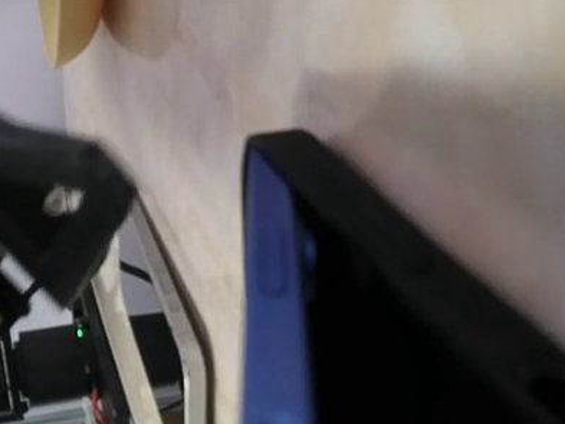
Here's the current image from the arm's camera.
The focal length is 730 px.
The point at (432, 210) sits 11.4 cm from the camera.
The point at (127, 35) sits 32.8 cm from the camera.
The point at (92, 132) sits 49.1 cm from the camera.
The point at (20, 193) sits 19.4 cm from the camera.
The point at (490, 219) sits 10.0 cm from the camera.
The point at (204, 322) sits 26.0 cm from the camera.
